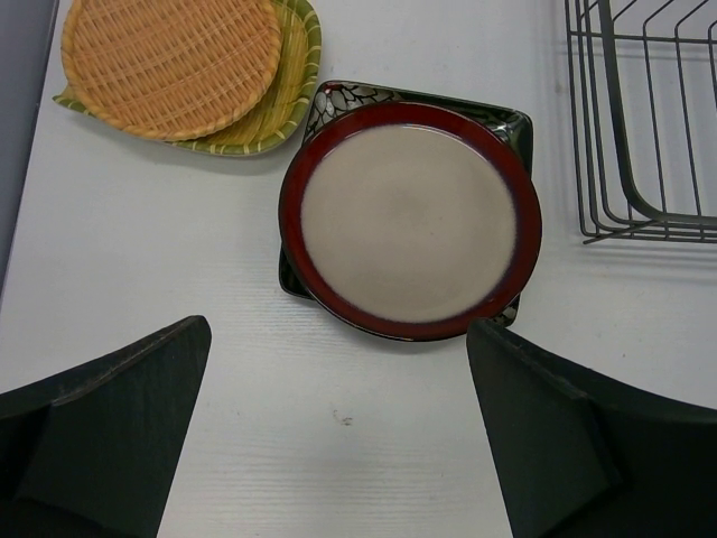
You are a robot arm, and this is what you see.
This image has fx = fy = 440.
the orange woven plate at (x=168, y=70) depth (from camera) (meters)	0.368
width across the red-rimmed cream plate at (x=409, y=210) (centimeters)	20.0
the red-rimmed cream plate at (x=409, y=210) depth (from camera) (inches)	13.9
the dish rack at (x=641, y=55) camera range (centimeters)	41.0
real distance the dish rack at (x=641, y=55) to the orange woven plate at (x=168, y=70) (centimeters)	43.3
